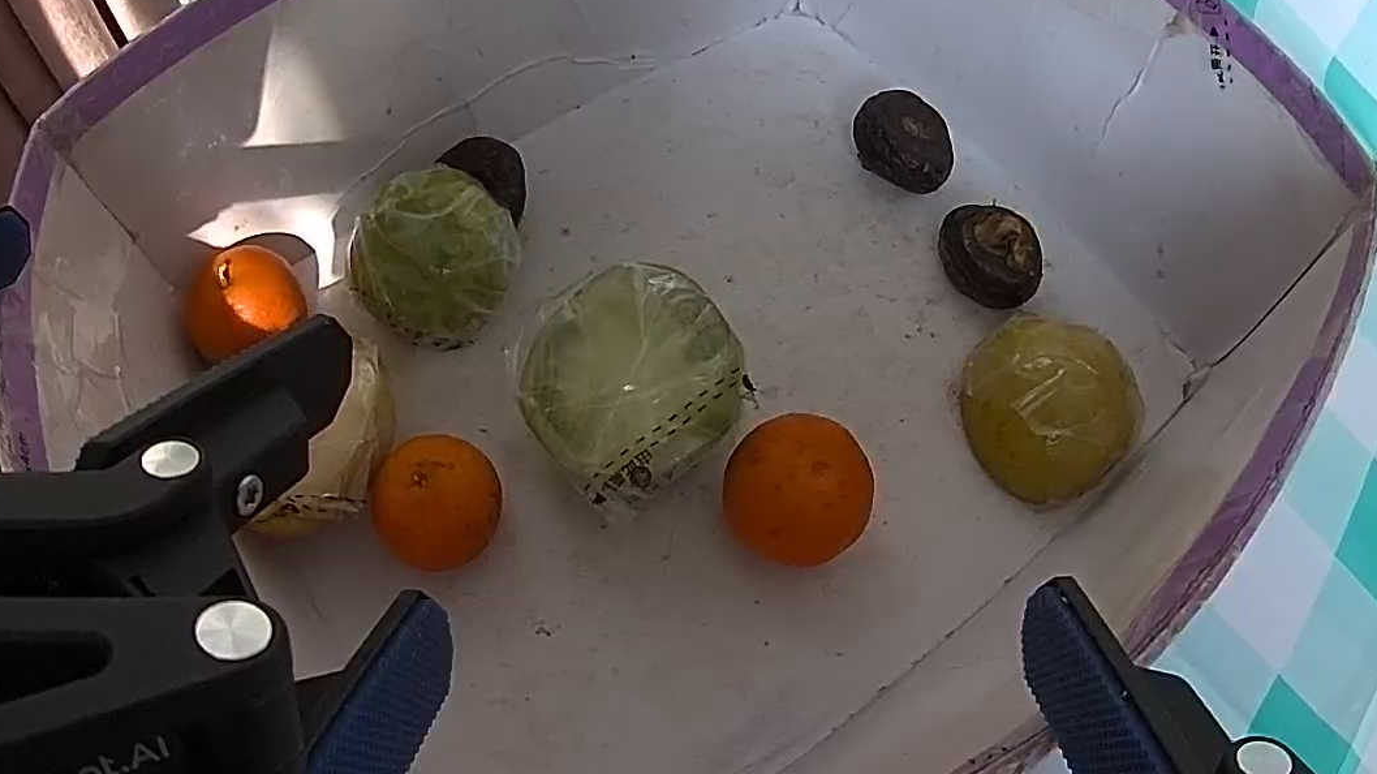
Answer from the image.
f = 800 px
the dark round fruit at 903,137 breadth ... 40 mm
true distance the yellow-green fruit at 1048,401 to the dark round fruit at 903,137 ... 111 mm
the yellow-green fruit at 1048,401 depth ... 228 mm
